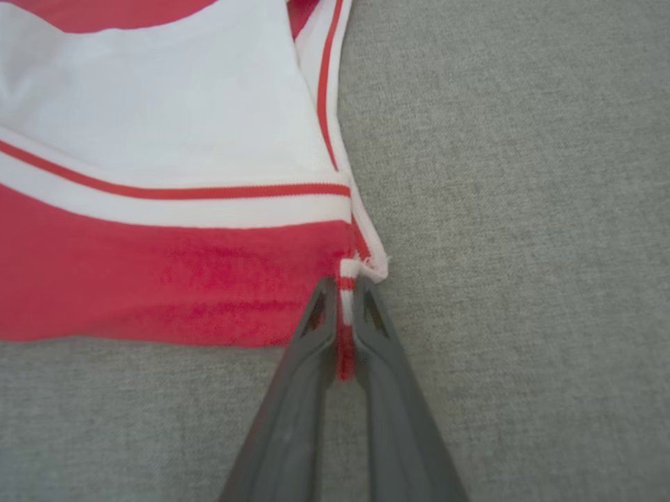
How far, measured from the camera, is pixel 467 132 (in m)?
0.118

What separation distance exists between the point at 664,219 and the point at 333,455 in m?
0.122

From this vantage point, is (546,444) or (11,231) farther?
(11,231)

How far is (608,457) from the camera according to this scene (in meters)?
0.080

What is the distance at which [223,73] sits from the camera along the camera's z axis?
0.451 ft

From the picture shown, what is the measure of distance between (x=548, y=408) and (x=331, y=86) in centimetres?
12.7

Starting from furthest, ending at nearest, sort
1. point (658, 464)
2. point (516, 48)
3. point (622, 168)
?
point (516, 48) → point (622, 168) → point (658, 464)

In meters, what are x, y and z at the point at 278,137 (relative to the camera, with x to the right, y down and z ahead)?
(-0.020, -0.040, 0.122)

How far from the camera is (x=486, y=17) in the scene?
145mm

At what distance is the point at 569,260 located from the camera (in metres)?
0.098

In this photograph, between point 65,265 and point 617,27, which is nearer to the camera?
point 65,265

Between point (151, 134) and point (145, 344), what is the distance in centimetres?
7.6

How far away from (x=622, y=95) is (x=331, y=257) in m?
0.126

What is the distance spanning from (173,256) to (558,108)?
0.144 metres

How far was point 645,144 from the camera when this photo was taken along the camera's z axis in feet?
0.361

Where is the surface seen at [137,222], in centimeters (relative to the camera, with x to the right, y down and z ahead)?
(-6.4, -0.9, 11.4)

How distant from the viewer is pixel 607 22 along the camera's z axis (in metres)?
0.138

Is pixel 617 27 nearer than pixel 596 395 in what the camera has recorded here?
No

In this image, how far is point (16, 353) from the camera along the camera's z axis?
0.352 feet

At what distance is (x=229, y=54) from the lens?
5.54 inches

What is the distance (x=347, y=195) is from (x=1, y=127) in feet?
0.445

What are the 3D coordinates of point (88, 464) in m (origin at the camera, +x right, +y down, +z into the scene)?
(-0.068, 0.058, 0.094)

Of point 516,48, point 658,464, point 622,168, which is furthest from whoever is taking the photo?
point 516,48
